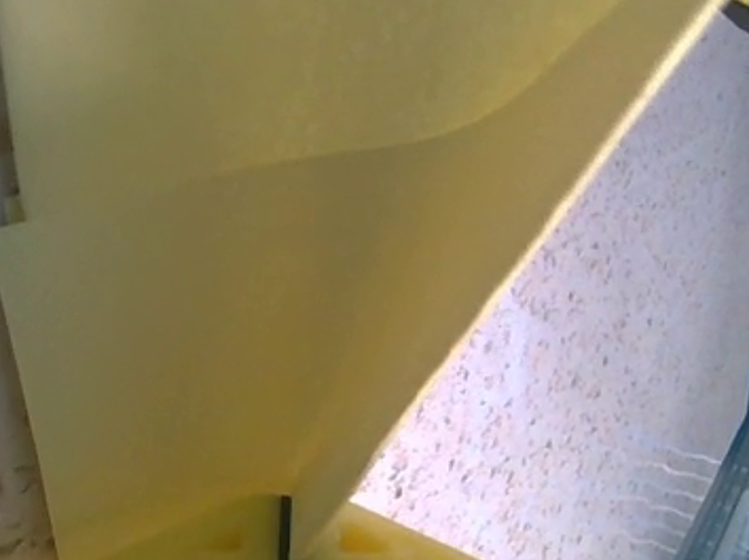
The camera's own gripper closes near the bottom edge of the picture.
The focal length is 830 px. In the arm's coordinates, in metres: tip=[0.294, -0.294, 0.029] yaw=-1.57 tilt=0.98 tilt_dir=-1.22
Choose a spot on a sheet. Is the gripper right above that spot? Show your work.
Sheet: pixel (345, 51)
Going straight down, the gripper lands at: (232, 518)
Error right in the picture: about 0.003 m
Error up in the picture: about 0.054 m
Picture right, in the arm's axes = (cos(yaw), sin(yaw)) = (cos(-1.57), sin(-1.57)) = (0.001, -1.000)
Picture up, in the arm's axes = (-sin(yaw), cos(yaw)) = (1.000, 0.001)
Move = error right * picture right + error up * picture up = 0.003 * (0.001, -1.000) + 0.054 * (1.000, 0.001) = (0.054, -0.003) m
New position = tip + move = (0.294, -0.294) + (0.054, -0.003) = (0.348, -0.297) m
Length of the move = sqrt(0.054^2 + (-0.003)^2) = 0.054 m
Lined up (within 0.02 m)? 0.054 >= 0.02, so no
